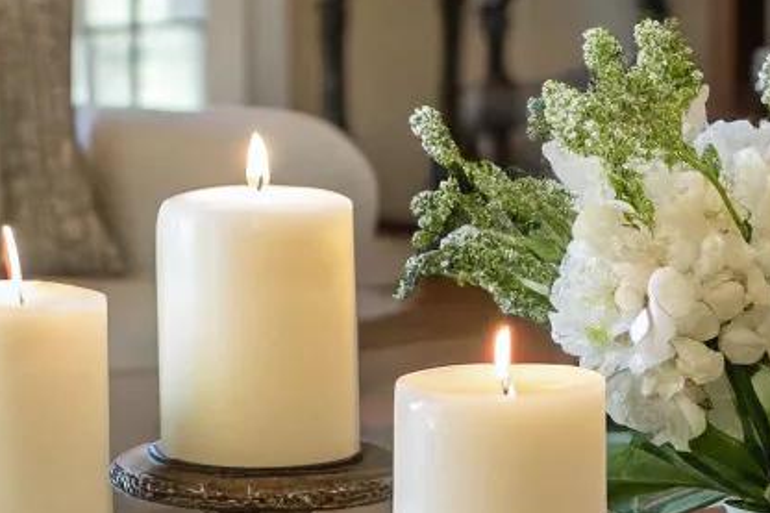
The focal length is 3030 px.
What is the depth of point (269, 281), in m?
1.42
